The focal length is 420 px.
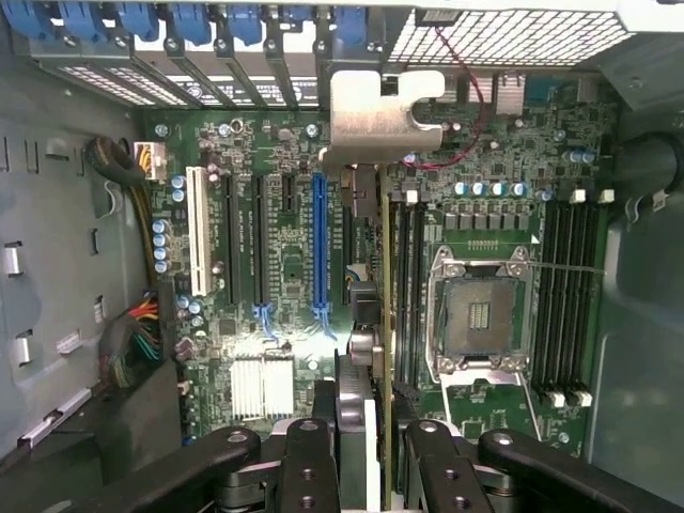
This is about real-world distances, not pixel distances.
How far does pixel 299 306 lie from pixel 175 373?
0.314 ft

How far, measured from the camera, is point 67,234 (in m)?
0.21

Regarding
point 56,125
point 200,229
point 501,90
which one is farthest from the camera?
point 200,229

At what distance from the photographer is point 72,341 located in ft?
0.69

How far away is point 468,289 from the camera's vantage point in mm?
301

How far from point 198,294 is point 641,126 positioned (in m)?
0.31

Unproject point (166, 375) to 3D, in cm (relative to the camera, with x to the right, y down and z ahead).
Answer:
(-11.3, 7.4, 27.0)

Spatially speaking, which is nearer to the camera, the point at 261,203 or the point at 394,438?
the point at 394,438

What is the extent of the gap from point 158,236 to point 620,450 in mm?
350

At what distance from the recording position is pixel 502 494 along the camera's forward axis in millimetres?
93

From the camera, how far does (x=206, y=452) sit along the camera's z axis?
0.09 metres

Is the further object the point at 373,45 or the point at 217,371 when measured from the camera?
the point at 217,371

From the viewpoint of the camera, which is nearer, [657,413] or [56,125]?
[56,125]

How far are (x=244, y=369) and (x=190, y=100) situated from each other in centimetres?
18.4

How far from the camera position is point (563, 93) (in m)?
0.28

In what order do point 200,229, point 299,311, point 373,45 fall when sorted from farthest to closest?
1. point 299,311
2. point 200,229
3. point 373,45

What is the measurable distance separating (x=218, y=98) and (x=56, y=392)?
180 millimetres

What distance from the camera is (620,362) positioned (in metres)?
0.29

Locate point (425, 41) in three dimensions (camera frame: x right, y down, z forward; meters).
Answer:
(0.042, -0.109, 0.206)

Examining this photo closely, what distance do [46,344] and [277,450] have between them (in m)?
0.15

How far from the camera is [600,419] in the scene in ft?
1.02

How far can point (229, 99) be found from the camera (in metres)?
0.25

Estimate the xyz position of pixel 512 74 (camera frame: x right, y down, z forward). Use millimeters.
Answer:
(104, -113, 252)
